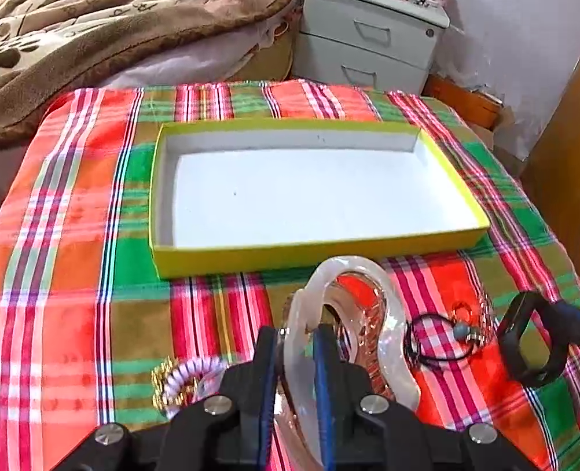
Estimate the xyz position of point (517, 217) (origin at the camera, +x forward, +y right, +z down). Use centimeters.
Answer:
(35.5, 26.6, -2.2)

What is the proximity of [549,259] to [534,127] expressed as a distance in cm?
129.2

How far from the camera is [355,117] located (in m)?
0.415

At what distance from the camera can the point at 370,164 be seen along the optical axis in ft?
1.190

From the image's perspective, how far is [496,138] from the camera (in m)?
1.336

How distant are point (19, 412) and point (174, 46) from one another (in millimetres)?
603

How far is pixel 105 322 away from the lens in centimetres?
21.0

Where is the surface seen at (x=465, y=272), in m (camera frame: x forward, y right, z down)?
(0.289, 0.156, 0.032)

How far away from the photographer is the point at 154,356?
0.672ft

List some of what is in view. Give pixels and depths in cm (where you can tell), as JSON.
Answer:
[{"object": "yellow box", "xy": [316, 251]}, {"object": "translucent pink bangle", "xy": [351, 274]}, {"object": "black band", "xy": [519, 349]}, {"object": "grey nightstand", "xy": [374, 37], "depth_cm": 85.1}, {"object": "black cord necklace", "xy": [444, 343]}]

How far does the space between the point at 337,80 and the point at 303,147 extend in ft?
2.377

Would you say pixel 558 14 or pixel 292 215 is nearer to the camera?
pixel 292 215

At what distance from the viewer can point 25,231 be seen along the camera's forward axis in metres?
0.244

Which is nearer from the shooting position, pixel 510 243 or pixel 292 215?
pixel 292 215

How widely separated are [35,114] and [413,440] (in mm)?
550

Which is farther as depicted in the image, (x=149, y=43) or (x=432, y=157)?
(x=149, y=43)

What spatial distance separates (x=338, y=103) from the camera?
1.408 ft

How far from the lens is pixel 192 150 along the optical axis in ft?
1.097
